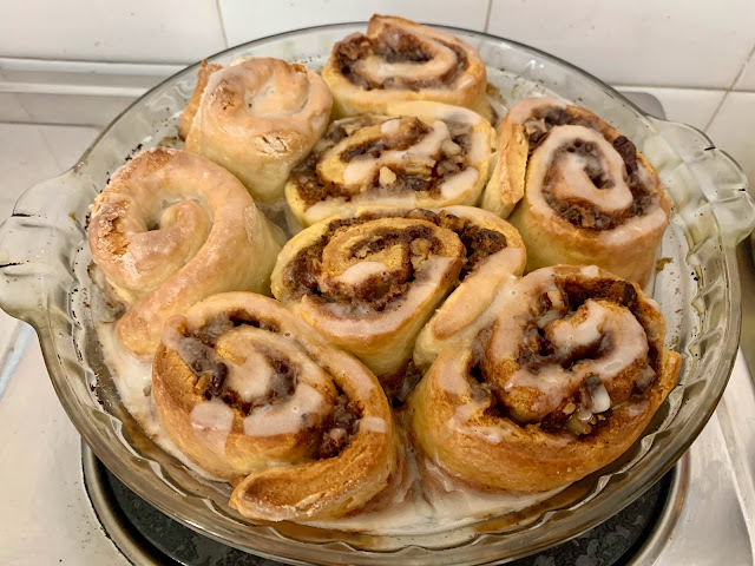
The estimate for the length of the glazed cinnamon roll at (546, 383) is 0.080 meters.
From the lens, the glazed cinnamon roll at (546, 383) is about 0.271 meters away.
